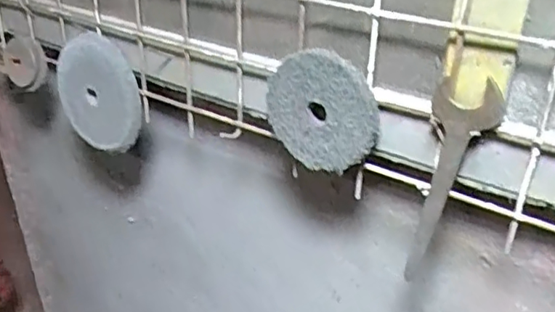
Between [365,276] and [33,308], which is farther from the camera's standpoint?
[33,308]

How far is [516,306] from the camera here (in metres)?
0.451

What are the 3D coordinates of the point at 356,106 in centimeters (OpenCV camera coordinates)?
(5.3, -3.4, 38.6)

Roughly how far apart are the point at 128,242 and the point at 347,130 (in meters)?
0.442

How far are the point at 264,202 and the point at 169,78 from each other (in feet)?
0.535

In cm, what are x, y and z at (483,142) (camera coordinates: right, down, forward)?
(13.0, -0.9, 36.3)

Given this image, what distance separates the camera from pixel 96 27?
1.795 feet

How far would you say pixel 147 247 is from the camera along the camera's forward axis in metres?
0.728

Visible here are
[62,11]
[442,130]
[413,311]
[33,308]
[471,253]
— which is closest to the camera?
[442,130]

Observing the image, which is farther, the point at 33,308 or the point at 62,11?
the point at 33,308

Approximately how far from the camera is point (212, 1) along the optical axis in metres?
0.471

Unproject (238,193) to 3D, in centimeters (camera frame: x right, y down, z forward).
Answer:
(-4.1, 3.9, 60.2)

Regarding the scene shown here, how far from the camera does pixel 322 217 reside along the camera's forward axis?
1.781 feet

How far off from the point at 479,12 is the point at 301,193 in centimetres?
25.7

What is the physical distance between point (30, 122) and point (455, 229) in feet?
1.879

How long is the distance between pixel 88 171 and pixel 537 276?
523mm

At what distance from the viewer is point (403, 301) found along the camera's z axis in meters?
0.519

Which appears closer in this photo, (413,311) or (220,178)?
(413,311)

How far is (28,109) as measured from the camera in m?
0.751

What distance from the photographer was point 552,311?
1.427ft

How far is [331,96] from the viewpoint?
39.5 cm

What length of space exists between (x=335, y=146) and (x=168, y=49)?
0.177 m

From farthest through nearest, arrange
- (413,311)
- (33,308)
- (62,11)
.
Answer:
1. (33,308)
2. (62,11)
3. (413,311)
